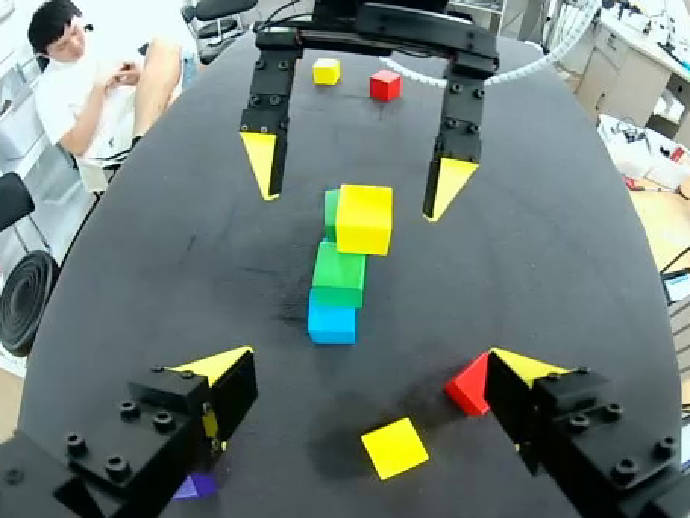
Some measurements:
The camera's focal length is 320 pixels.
### What's the z-distance of the yellow cube seen at column 326, row 71 from the camera?
a) 0.393 m
b) 0.183 m
a) 0.393 m

### Let me check the distance from pixel column 238, row 206 to the yellow cube seen at column 326, row 71.
a) 0.242 m
b) 0.171 m
a) 0.242 m

### Tell me how far into the scene pixel column 152, row 321 sits, measured from the camera.
a) 0.496 m
b) 0.240 m
c) 0.116 m
b) 0.240 m

### the depth at pixel column 508, row 115?
a) 0.364 m
b) 0.559 m
a) 0.364 m

### At what distance from the camera does pixel column 235, row 361 appear?
a) 0.096 m
b) 0.180 m
c) 0.337 m
a) 0.096 m

### How far into the scene is pixel column 367, row 485, counting from the camera?
a) 0.310 m
b) 0.175 m
b) 0.175 m

### What distance is pixel column 238, row 206 from the camera at?
a) 0.169 m
b) 0.533 m
c) 0.300 m
d) 0.945 m
c) 0.300 m

### What's the depth of pixel column 405, row 276 in this frame?
a) 0.254 m
b) 0.079 m
c) 0.141 m
d) 0.044 m
a) 0.254 m

